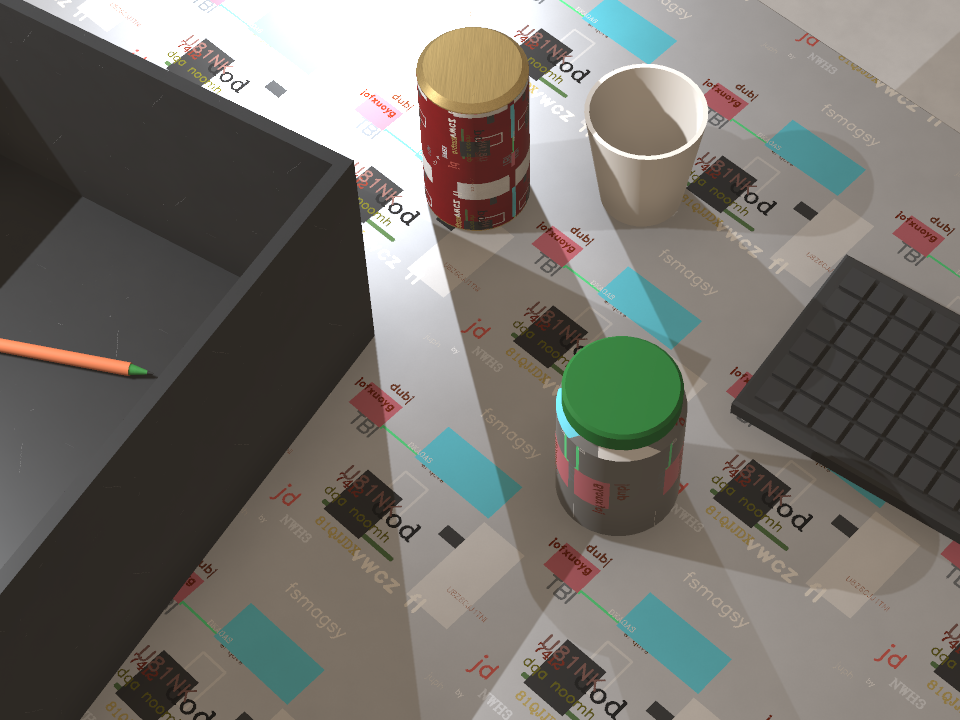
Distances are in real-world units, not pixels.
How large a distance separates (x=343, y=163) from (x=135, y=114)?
153mm

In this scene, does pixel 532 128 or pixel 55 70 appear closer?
pixel 55 70

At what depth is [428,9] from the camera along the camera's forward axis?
144.2 cm

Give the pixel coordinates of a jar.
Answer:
(620, 435)

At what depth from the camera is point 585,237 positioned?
4.384 ft

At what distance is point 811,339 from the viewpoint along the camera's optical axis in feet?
4.17

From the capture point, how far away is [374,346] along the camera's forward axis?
1.30 m

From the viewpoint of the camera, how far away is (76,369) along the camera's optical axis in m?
1.29

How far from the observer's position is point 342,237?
1.19m

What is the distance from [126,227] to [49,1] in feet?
0.67

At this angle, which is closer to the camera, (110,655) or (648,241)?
(110,655)

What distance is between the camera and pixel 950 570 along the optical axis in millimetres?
1205

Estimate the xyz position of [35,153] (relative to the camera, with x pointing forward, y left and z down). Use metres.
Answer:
(1.350, 0.278, -0.129)

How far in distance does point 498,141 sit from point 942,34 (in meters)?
1.51

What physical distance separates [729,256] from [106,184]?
386 mm

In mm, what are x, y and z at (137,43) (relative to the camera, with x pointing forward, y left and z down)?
(1432, 227, -210)

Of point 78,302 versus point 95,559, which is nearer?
point 95,559

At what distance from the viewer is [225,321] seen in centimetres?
110.6
